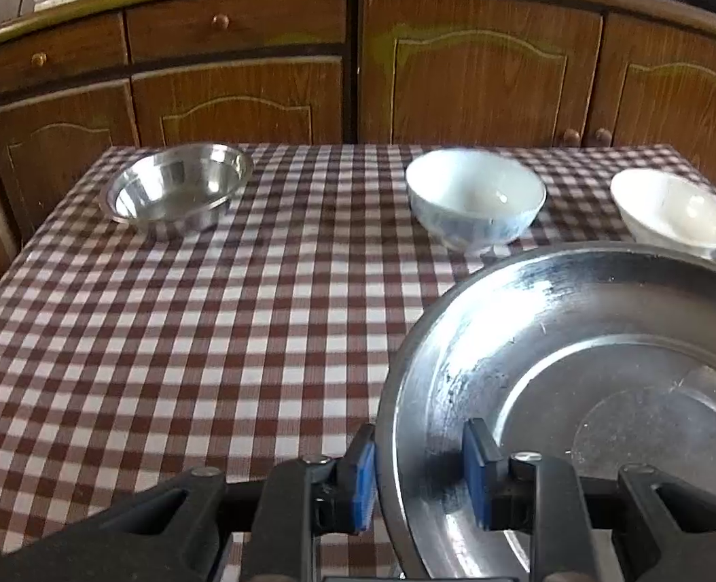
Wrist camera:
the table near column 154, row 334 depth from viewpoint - 39.3 centimetres
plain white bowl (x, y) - column 672, row 210
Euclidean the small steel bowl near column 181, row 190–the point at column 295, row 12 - 35.3 centimetres
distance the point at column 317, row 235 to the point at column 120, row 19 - 57.4 centimetres
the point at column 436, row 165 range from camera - 48.4 centimetres
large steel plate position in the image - column 662, row 400
